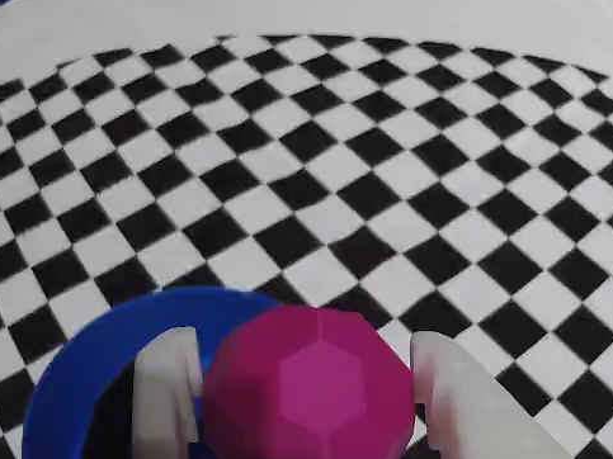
* **camera proximity the spot at (140, 274) vs the spot at (556, 425):** spot at (556, 425)
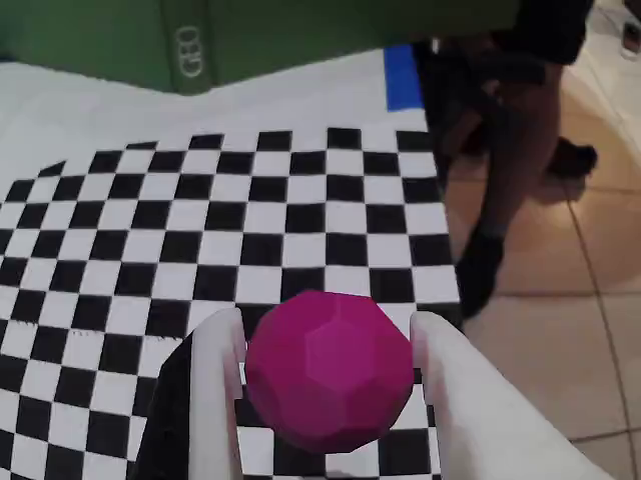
* **camera proximity the spot at (545, 237) vs the spot at (130, 125):** spot at (130, 125)
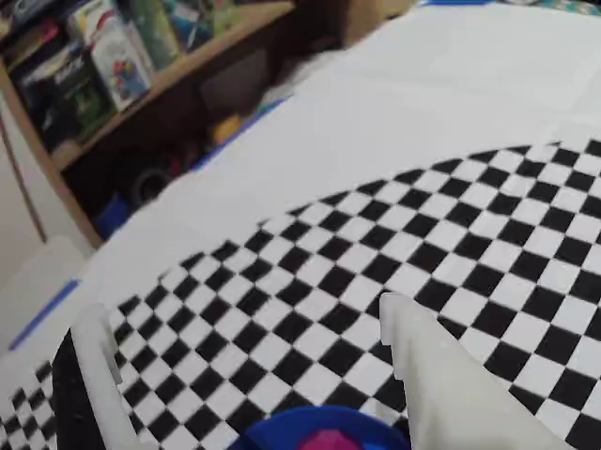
* **camera proximity the spot at (155, 185) vs the spot at (530, 217):** spot at (530, 217)
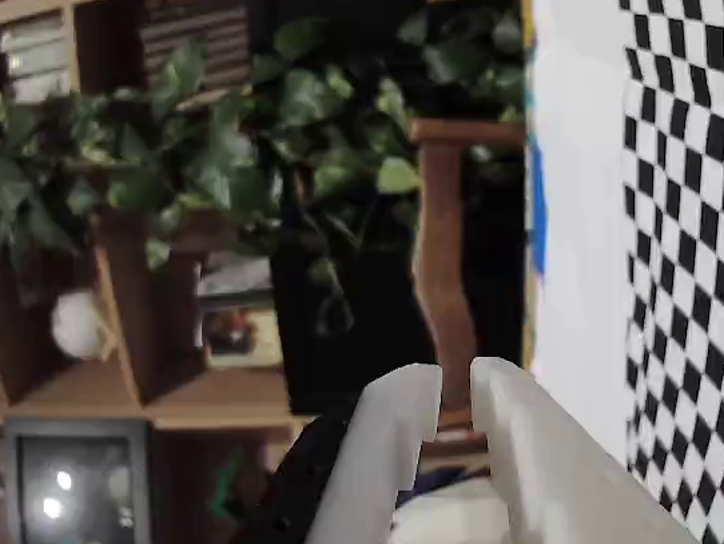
* **camera proximity the spot at (369, 71) vs the spot at (693, 91):** spot at (693, 91)
